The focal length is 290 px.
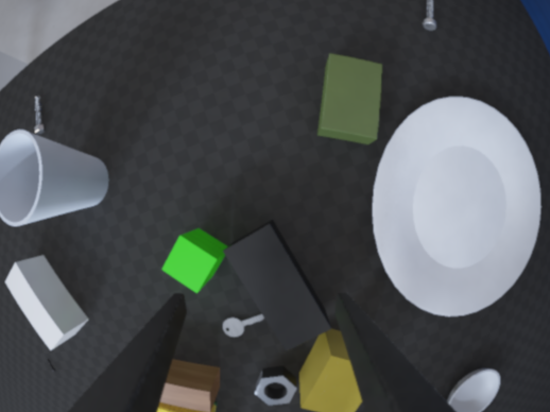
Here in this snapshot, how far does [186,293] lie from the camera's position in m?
0.277

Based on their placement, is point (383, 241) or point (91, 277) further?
point (91, 277)

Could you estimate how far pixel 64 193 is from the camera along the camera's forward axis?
0.650 feet

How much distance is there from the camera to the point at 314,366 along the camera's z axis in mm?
239

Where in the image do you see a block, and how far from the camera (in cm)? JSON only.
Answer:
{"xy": [194, 259], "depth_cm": 22.2}

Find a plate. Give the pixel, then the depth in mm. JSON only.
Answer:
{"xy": [456, 206], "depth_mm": 258}

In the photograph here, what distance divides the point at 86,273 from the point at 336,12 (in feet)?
1.336

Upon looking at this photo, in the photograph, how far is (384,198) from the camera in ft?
0.815

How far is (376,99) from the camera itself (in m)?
0.232

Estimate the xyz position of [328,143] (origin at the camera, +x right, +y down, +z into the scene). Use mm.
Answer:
(51, -58, 266)

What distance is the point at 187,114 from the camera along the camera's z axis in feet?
0.885

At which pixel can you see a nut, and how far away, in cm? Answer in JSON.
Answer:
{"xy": [276, 393], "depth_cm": 26.8}

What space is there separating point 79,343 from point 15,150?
25.5 centimetres

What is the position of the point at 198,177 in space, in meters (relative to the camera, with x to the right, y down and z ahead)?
(-0.074, -0.027, 0.272)

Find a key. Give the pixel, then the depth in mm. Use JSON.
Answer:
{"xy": [239, 324], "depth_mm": 272}

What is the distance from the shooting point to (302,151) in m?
0.267

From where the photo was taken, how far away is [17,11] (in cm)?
102.7

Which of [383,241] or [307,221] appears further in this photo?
[307,221]

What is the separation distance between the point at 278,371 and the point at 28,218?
27.3cm

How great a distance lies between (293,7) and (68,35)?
0.981 feet

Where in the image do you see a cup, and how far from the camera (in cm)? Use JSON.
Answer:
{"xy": [58, 178], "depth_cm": 18.7}
